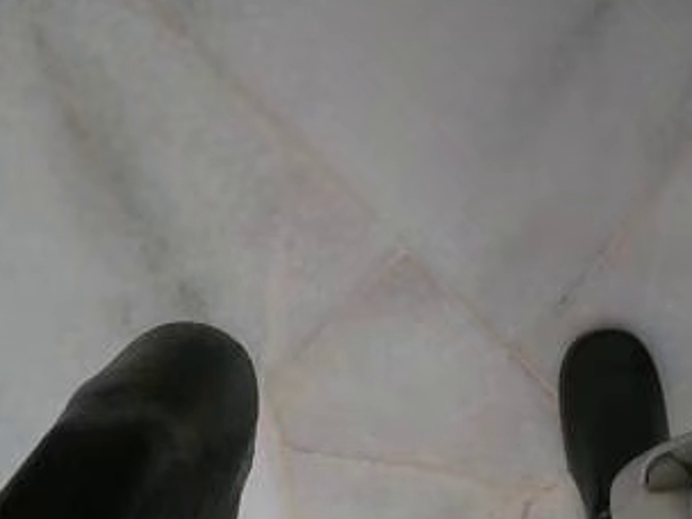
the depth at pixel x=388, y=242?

About 23.7 in.

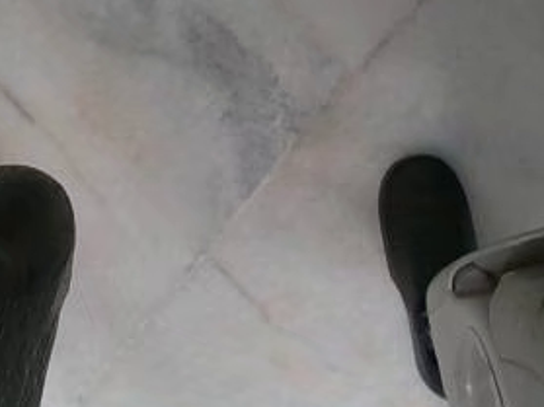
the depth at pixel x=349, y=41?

About 23.0 in.

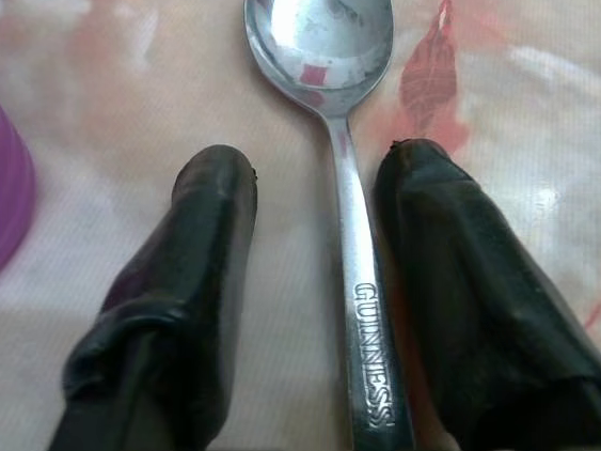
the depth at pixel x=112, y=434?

About 2.8 in.

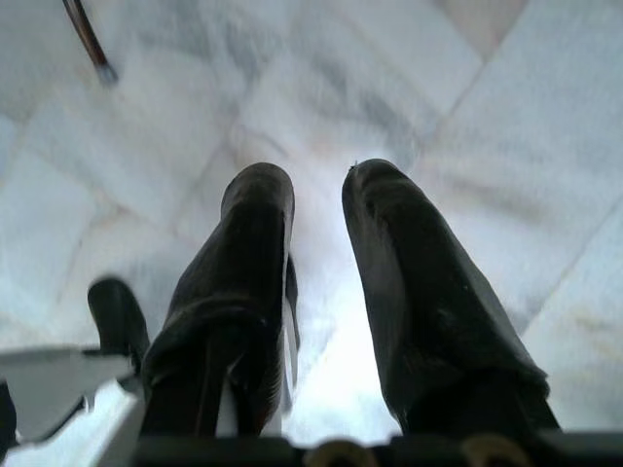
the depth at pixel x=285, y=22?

About 23.6 in.

